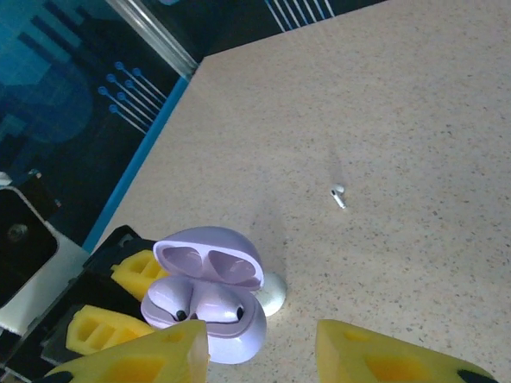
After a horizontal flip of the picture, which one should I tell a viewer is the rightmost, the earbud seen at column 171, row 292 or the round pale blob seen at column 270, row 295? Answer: the earbud
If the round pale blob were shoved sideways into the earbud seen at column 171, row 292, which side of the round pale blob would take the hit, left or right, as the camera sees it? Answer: left
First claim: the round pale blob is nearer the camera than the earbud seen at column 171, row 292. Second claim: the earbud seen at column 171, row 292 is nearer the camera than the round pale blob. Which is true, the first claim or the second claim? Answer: the second claim
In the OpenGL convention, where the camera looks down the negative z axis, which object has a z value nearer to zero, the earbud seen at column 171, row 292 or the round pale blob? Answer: the earbud
